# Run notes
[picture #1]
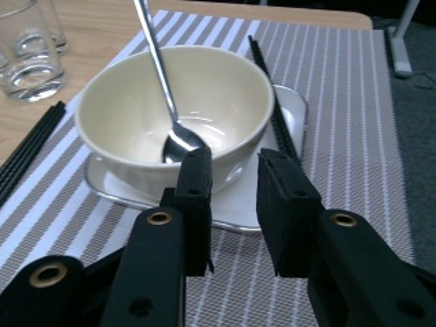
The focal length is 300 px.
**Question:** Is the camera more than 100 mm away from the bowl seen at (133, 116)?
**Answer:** yes

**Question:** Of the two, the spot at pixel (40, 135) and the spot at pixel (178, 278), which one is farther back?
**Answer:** the spot at pixel (40, 135)

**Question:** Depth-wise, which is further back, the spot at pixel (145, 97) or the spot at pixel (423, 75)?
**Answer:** the spot at pixel (423, 75)

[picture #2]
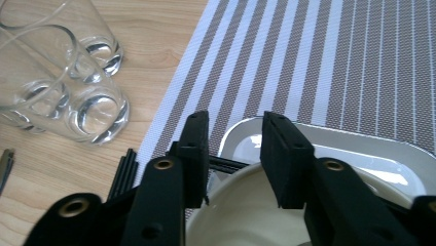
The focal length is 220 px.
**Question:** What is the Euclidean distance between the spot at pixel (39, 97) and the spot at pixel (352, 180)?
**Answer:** 168 mm

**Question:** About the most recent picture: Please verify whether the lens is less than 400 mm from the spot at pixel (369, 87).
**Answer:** yes

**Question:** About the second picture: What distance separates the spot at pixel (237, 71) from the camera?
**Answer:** 220 mm

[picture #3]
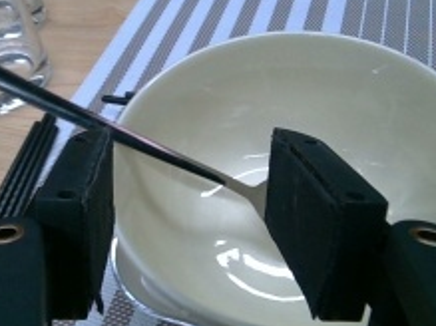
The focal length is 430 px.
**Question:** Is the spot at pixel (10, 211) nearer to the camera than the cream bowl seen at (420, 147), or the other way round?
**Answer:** the cream bowl seen at (420, 147)

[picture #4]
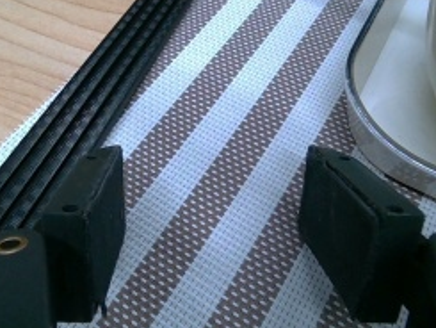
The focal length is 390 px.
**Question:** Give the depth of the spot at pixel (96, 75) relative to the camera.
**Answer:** 129 mm

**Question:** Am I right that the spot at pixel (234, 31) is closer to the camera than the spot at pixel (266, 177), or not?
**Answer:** no

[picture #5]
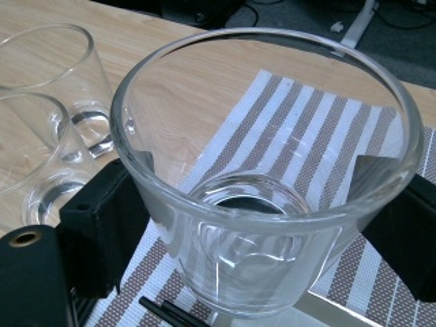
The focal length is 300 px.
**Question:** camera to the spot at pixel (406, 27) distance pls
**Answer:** 1398 mm

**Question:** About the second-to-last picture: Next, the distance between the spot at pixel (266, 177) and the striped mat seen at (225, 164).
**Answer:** 13 mm

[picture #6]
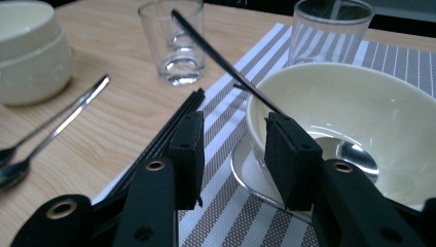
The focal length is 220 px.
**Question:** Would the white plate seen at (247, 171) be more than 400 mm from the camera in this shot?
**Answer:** no

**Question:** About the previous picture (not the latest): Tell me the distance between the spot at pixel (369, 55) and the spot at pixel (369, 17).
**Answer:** 268 mm

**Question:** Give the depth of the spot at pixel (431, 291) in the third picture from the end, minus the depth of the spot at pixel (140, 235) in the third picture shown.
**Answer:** -81 mm

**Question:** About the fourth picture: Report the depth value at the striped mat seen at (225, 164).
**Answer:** 119 mm

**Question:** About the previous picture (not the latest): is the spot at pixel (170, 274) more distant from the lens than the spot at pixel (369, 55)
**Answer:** no

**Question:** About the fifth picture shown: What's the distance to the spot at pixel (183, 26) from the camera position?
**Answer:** 364 mm

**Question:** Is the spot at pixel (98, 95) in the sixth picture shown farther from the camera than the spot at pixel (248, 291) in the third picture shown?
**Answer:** yes

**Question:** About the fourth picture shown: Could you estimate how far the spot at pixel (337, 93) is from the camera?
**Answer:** 136 mm

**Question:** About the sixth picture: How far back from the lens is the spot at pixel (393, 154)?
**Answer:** 158 mm

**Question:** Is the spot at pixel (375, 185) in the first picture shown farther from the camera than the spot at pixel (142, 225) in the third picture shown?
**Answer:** yes

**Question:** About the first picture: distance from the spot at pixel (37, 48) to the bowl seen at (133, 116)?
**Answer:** 132 mm

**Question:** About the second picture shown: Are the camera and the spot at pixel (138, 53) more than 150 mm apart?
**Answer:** yes

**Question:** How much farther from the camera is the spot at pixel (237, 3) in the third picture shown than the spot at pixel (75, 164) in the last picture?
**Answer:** 109 mm

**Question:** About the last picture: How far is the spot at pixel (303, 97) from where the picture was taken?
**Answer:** 191 mm

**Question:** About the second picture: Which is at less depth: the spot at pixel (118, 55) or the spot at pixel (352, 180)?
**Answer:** the spot at pixel (352, 180)

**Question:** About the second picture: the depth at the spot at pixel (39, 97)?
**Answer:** 136 mm

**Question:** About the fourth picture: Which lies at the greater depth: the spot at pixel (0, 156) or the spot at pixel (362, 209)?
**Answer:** the spot at pixel (0, 156)

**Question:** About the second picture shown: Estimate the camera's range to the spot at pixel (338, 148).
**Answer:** 170 mm

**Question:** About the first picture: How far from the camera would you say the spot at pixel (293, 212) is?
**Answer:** 74 mm

